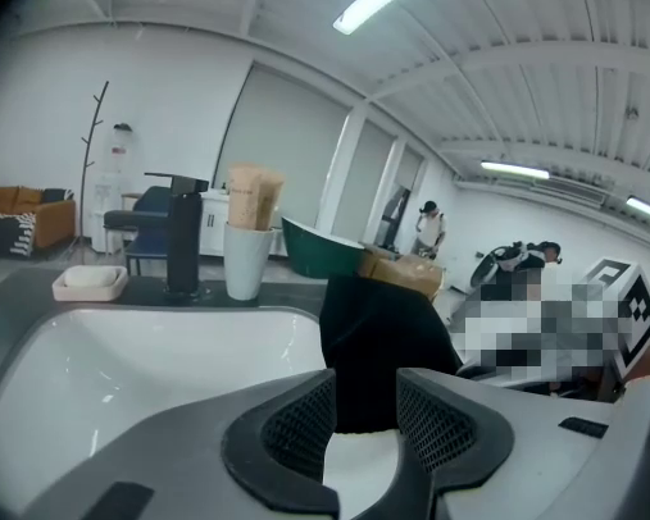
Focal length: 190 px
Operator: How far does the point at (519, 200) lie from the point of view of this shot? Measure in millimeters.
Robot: About 2712 millimeters
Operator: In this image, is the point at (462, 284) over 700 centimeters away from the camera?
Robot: Nope
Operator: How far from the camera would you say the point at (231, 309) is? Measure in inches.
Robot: About 11.8 inches
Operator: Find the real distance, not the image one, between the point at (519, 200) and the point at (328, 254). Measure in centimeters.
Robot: About 406.7 centimeters
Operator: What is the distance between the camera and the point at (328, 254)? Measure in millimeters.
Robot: About 2543 millimeters
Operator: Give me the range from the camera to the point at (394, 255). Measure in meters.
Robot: About 2.957 meters
